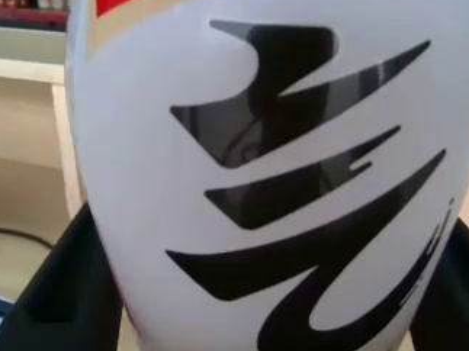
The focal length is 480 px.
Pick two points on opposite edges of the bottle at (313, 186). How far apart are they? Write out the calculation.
Actual size: about 6.0 cm
Edge pixels: (86, 186), (466, 186)
Size in the image = 466 - 86 = 380 px
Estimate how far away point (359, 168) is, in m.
0.065
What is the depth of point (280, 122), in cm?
6.1
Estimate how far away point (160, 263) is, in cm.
7.6
